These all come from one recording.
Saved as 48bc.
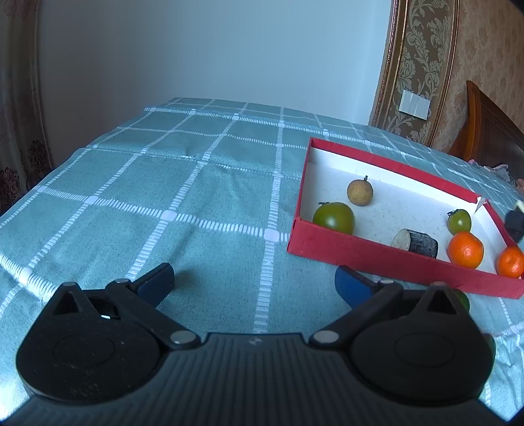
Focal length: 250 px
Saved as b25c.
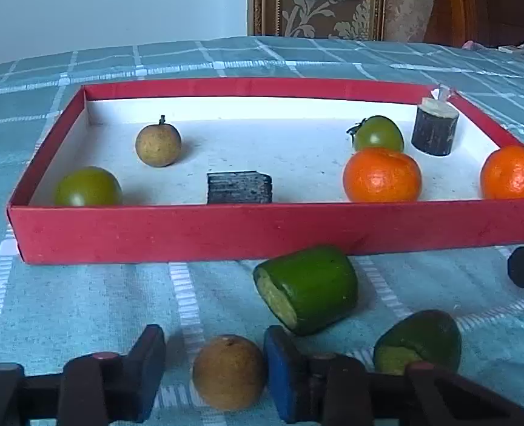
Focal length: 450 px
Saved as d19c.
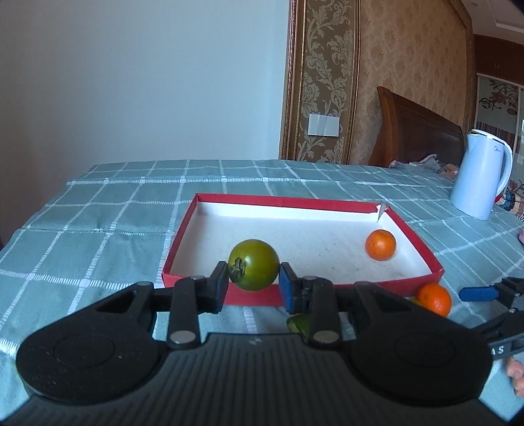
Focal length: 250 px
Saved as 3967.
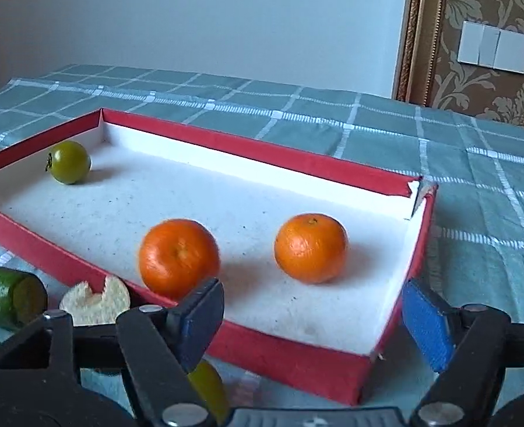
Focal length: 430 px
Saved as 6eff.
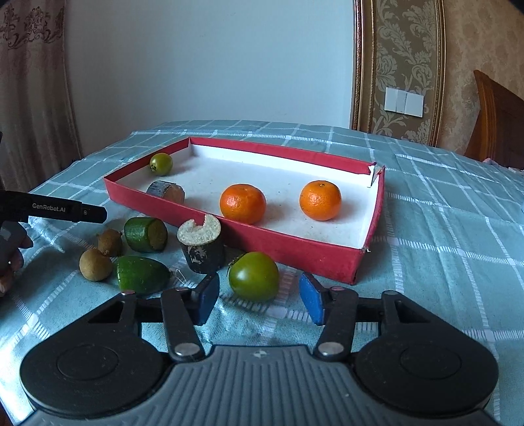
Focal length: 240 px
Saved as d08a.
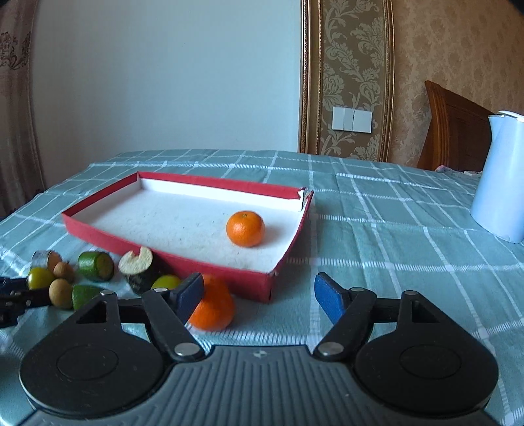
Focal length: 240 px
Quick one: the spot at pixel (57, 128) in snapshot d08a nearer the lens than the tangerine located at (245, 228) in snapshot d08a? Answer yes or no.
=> no
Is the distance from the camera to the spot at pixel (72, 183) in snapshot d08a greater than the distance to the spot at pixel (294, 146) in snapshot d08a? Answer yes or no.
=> no
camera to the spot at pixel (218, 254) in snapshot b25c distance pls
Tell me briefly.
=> About 21.0 cm from the camera.
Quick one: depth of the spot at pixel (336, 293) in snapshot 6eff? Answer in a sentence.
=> That's 9.0 cm.
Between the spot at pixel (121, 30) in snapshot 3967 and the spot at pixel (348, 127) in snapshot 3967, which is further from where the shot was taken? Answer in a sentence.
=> The spot at pixel (121, 30) in snapshot 3967 is more distant.
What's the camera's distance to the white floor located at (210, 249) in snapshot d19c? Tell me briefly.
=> Close to 29.6 cm.
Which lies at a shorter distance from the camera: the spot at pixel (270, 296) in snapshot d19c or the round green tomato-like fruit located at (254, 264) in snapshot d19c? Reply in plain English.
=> The round green tomato-like fruit located at (254, 264) in snapshot d19c.
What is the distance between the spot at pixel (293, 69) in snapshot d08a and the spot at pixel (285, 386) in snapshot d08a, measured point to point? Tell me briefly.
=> About 98.9 cm, straight-line.
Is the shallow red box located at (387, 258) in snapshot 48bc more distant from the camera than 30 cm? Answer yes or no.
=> no
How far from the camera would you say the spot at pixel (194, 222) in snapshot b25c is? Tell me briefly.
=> Around 19.6 cm.
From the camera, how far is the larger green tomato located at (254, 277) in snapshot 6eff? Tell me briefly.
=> Roughly 15.3 cm from the viewpoint.
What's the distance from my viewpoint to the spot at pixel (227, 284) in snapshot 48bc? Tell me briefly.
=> About 15.6 cm from the camera.
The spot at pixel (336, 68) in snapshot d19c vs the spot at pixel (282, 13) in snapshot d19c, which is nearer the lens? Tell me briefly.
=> The spot at pixel (282, 13) in snapshot d19c, I think.
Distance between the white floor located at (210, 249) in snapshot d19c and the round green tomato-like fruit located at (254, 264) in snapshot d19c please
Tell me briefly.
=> Just about 16.7 cm.
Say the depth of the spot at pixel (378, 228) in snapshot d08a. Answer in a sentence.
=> Its depth is about 31.9 cm.
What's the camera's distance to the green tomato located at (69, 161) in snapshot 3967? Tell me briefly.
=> Around 32.8 cm.
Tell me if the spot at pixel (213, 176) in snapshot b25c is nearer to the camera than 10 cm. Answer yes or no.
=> no
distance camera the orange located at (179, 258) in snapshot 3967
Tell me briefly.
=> Maybe 22.8 cm.
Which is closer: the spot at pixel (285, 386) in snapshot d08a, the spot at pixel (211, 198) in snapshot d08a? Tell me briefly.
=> the spot at pixel (285, 386) in snapshot d08a
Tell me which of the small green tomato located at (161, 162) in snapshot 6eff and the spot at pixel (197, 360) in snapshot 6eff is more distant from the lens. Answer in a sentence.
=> That's the small green tomato located at (161, 162) in snapshot 6eff.
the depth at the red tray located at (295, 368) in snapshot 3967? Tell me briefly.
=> Roughly 18.1 cm from the viewpoint.
